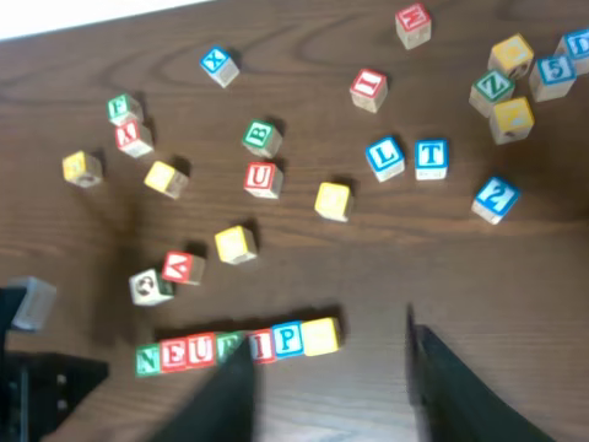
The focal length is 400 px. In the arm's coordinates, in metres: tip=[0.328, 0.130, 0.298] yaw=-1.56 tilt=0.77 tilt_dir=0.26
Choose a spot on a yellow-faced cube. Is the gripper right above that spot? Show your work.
Yellow-faced cube: at (509, 55)
Spot straight below the gripper: (403, 351)
Error right in the picture ≈ 0.122 m
Error up in the picture ≈ 0.282 m
Picture right, in the arm's axes = (cos(yaw), sin(yaw)) = (cos(-1.56), sin(-1.56)) = (0.011, -1.000)
Picture up, in the arm's axes = (-sin(yaw), cos(yaw)) = (1.000, 0.011)
Move = error right * picture right + error up * picture up = 0.122 * (0.011, -1.000) + 0.282 * (1.000, 0.011) = (0.283, -0.119) m
New position = tip + move = (0.328, 0.130) + (0.283, -0.119) = (0.611, 0.011) m
Length of the move = sqrt(0.283^2 + (-0.119)^2) = 0.307 m
Lined up (within 0.02 m)? 0.307 >= 0.02, so no
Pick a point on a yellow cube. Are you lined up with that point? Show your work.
Yellow cube: at (319, 330)
Spot straight below the gripper: (403, 351)
Error right in the picture ≈ -0.074 m
Error up in the picture ≈ 0.018 m
Picture right, in the arm's axes = (cos(yaw), sin(yaw)) = (cos(-1.56), sin(-1.56)) = (0.011, -1.000)
Picture up, in the arm's axes = (-sin(yaw), cos(yaw)) = (1.000, 0.011)
Move = error right * picture right + error up * picture up = -0.074 * (0.011, -1.000) + 0.018 * (1.000, 0.011) = (0.017, 0.074) m
New position = tip + move = (0.328, 0.130) + (0.017, 0.074) = (0.345, 0.204) m
Length of the move = sqrt(0.017^2 + 0.074^2) = 0.076 m
Lined up (within 0.02 m)? 0.076 >= 0.02, so no
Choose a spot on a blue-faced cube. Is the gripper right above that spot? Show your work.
Blue-faced cube: at (496, 198)
Spot straight below the gripper: (403, 351)
Error right in the picture ≈ 0.093 m
Error up in the picture ≈ 0.135 m
Picture right, in the arm's axes = (cos(yaw), sin(yaw)) = (cos(-1.56), sin(-1.56)) = (0.011, -1.000)
Picture up, in the arm's axes = (-sin(yaw), cos(yaw)) = (1.000, 0.011)
Move = error right * picture right + error up * picture up = 0.093 * (0.011, -1.000) + 0.135 * (1.000, 0.011) = (0.136, -0.092) m
New position = tip + move = (0.328, 0.130) + (0.136, -0.092) = (0.464, 0.038) m
Length of the move = sqrt(0.136^2 + (-0.092)^2) = 0.164 m
Lined up (within 0.02 m)? 0.164 >= 0.02, so no
